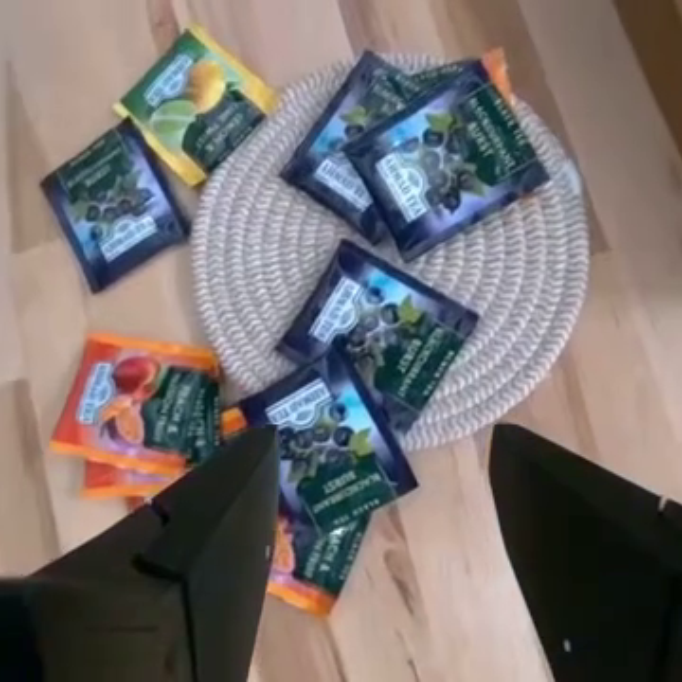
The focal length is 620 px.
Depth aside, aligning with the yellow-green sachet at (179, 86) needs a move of 3.8 inches left and 2.7 inches up.
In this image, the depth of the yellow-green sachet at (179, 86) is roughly 13.0 inches.
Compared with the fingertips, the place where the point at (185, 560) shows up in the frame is lower.
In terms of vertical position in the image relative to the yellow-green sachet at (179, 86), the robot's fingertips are further down.
